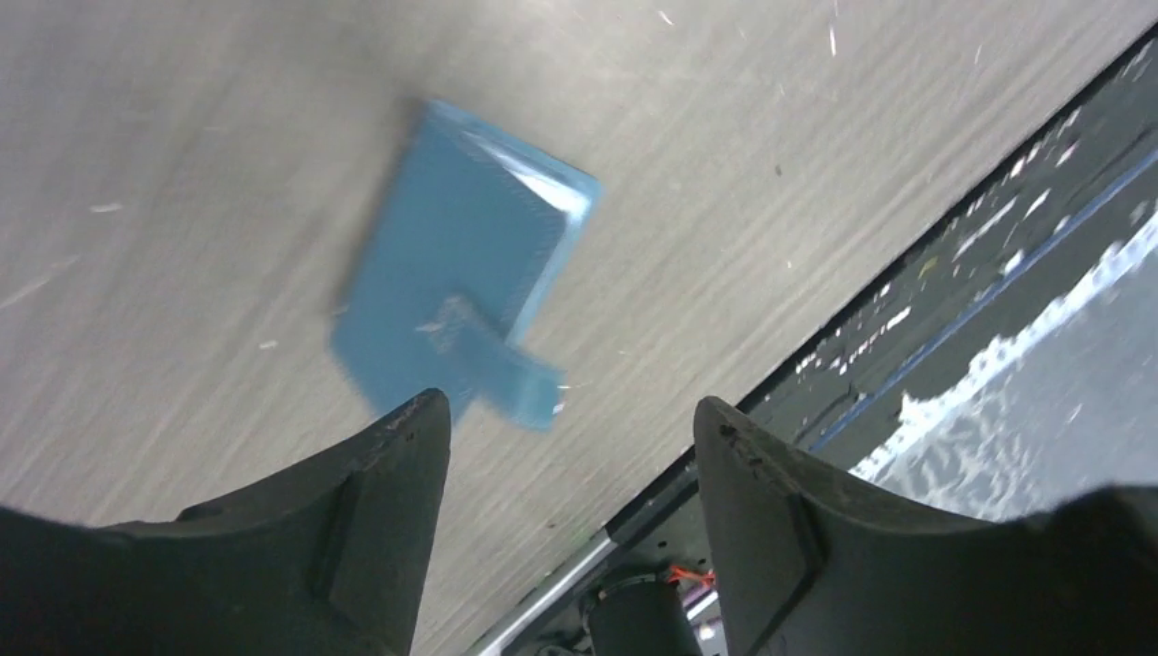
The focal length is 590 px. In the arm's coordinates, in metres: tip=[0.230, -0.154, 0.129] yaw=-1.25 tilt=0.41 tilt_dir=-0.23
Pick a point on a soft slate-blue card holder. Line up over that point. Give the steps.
Soft slate-blue card holder: at (488, 205)
Going straight down, the gripper lands at: (510, 240)
Error right in the image ≈ -0.011 m
Error up in the image ≈ 0.029 m
Image right, in the arm's axes = (cos(yaw), sin(yaw)) = (cos(-1.25), sin(-1.25)) = (0.315, -0.949)
Image up, in the arm's axes = (-sin(yaw), cos(yaw)) = (0.949, 0.315)
Move = error right * image right + error up * image up = -0.011 * (0.315, -0.949) + 0.029 * (0.949, 0.315) = (0.024, 0.020) m
Goal = tip + move = (0.230, -0.154) + (0.024, 0.020) = (0.254, -0.134) m
Length of the move = sqrt(0.024^2 + 0.020^2) = 0.031 m
Already lined up (within 0.02 m)? 0.031 >= 0.02, so no
